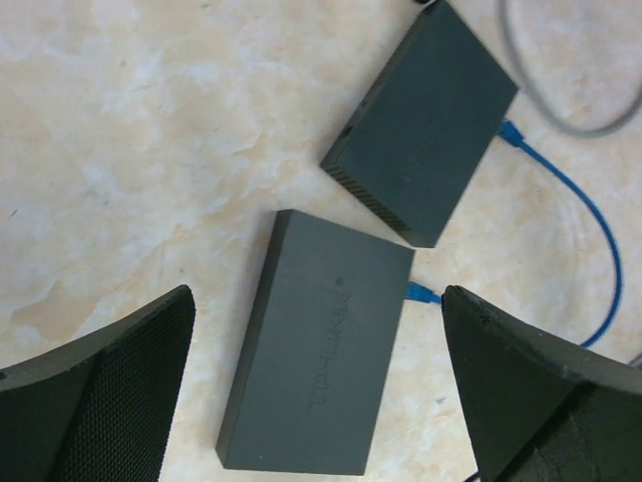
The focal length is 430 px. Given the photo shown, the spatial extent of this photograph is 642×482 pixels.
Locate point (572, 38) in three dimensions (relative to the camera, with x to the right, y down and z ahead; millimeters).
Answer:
(246, -198, 421)

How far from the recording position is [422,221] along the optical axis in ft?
1.022

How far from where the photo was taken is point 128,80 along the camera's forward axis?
0.815 ft

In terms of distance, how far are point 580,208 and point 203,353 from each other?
14.99 inches

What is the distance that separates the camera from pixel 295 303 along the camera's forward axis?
268 millimetres

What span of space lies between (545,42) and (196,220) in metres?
0.362

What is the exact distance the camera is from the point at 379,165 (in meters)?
0.295

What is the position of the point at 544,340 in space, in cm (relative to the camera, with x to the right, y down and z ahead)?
(5.0, 2.2, 9.6)

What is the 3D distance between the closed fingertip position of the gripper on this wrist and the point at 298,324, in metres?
0.125

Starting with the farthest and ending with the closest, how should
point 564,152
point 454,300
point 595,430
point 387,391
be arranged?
1. point 564,152
2. point 387,391
3. point 454,300
4. point 595,430

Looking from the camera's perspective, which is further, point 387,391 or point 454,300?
point 387,391

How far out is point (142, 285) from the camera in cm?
25.3

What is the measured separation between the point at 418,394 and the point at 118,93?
29.8 centimetres

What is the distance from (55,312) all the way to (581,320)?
1.481 ft

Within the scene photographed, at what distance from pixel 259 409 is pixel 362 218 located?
0.484ft

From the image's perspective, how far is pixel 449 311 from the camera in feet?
0.465

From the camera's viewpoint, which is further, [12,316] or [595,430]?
[12,316]

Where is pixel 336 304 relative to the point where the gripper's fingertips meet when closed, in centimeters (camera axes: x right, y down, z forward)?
(1.1, 2.2, 13.2)

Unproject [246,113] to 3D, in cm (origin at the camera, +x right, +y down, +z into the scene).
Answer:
(-4.8, -8.2, 27.9)

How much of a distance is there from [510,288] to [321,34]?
265 millimetres

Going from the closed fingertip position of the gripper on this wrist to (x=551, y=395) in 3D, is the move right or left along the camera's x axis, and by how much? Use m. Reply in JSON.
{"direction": "right", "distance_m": 0.044}

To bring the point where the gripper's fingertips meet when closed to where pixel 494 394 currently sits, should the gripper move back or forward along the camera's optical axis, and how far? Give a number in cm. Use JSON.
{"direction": "back", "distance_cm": 4.2}

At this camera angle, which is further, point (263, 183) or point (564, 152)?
point (564, 152)

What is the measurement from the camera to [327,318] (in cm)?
27.9

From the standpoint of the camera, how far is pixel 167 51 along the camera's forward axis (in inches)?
10.12

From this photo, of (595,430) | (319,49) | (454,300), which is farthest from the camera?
(319,49)

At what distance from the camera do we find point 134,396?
0.328 ft
